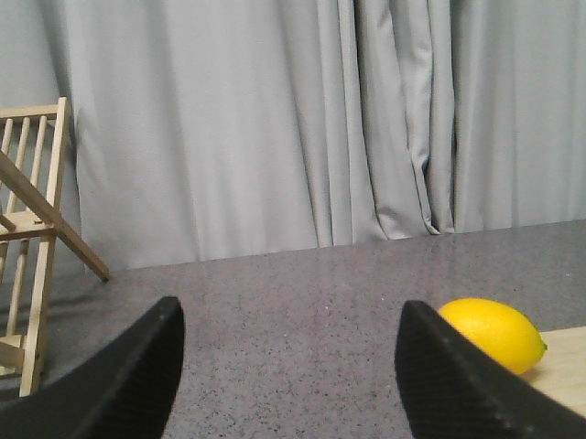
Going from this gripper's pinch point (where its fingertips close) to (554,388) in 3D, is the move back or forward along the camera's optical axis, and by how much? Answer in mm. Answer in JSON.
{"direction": "forward", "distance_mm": 249}

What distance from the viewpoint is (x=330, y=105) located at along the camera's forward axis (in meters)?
0.681

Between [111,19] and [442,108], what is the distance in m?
0.494

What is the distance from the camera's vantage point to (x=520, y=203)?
798 millimetres

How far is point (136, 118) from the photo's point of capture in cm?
66.7

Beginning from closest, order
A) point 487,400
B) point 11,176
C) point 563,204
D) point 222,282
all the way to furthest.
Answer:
1. point 487,400
2. point 11,176
3. point 222,282
4. point 563,204

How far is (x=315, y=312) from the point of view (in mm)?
551

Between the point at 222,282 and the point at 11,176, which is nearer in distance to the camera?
the point at 11,176

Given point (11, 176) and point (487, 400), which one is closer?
point (487, 400)

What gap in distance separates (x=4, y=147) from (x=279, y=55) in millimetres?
395

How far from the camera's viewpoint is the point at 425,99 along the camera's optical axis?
0.682m

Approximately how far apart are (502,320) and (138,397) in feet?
1.124

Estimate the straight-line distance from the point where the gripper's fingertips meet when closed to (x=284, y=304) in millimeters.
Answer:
472

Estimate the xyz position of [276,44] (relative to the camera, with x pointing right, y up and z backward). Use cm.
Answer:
(-2.6, 23.0, -66.5)

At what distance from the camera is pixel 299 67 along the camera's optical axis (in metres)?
0.699

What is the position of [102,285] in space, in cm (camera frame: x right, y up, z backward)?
(-28.5, -12.6, -67.7)

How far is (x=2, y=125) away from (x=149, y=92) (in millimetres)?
199

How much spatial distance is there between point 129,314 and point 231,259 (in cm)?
19.1

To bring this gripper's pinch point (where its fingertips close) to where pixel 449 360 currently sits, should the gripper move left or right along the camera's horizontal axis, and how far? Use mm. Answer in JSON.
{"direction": "right", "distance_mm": 30}

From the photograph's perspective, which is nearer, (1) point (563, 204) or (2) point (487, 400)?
(2) point (487, 400)

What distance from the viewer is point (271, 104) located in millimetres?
678

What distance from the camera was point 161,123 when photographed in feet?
2.244

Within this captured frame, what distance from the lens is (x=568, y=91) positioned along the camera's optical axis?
73.5 cm

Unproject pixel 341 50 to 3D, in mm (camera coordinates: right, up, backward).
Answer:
(69, 219, -660)

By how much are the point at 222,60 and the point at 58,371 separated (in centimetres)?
45.8

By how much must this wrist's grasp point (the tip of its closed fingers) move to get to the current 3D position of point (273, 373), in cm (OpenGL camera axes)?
(-1.9, -13.6, -32.9)

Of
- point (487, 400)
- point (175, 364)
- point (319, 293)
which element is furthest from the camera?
point (319, 293)
